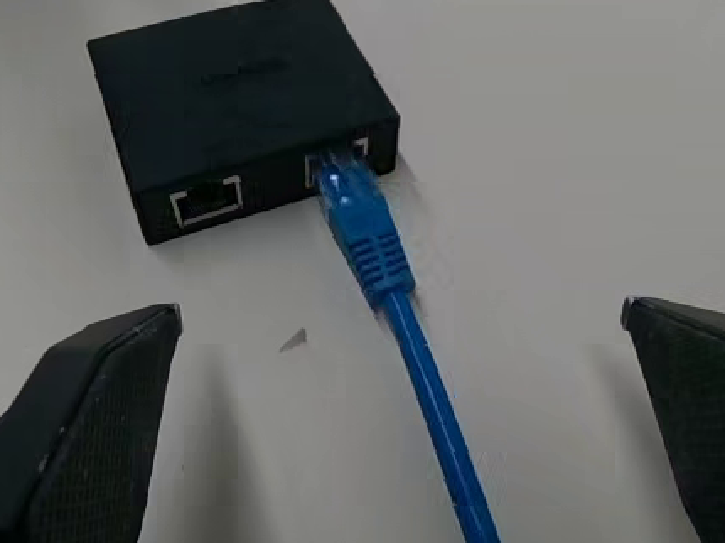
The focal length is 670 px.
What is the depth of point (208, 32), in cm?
15.3
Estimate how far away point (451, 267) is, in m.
0.14
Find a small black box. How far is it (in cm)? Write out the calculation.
Pixel: (223, 98)
Edge pixels: (117, 144), (369, 69)
Size in pixels = sqrt((369 - 117)**2 + (144 - 69)**2) = 263 px
Real size ~ 5.7 cm
Distance = focal length * real size / size in pixels = 670 * 5.7 / 263 = 14.5 cm
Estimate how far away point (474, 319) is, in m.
0.13
